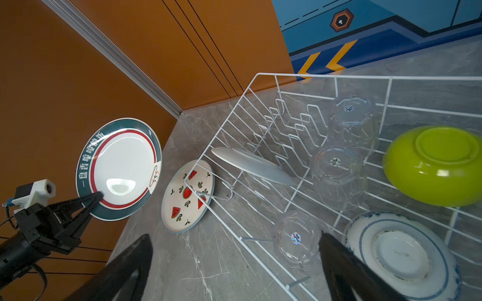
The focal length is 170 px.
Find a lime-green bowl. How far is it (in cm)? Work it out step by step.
Pixel: (432, 158)
Edges: (432, 126), (432, 204)
Apparent size = 204 - 126 = 78 px
Physical size ≈ 9.7 cm
Depth = focal length * physical size / apparent size = 170 * 9.7 / 78 = 21.1 cm
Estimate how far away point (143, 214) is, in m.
0.612
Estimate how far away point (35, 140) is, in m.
0.512
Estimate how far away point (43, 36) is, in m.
0.532
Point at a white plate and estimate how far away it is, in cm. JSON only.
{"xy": [404, 252], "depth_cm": 19.2}
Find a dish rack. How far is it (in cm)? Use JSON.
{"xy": [275, 122], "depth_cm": 49.3}
